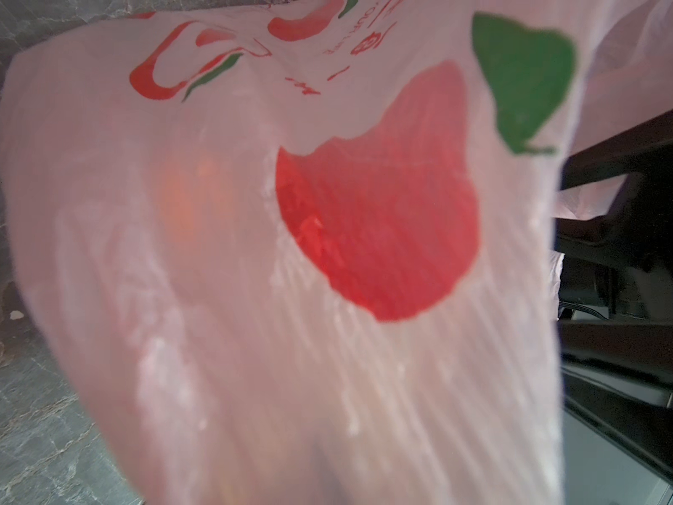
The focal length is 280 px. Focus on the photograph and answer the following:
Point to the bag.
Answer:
(260, 314)

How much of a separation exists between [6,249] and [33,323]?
4.7 cm

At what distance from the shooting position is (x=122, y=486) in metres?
0.189

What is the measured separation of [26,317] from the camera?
0.542ft

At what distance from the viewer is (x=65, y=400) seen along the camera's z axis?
174mm

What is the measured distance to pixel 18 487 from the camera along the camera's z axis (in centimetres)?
16.2

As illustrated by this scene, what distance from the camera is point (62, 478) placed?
0.173 metres

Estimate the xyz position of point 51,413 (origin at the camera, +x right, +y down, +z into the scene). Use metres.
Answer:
(-0.187, 0.099, 0.171)

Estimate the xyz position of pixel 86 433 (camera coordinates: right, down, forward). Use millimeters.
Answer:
(-171, 115, 179)

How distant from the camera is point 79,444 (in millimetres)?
178

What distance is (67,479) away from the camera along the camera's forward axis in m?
0.174

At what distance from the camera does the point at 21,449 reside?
0.163 m
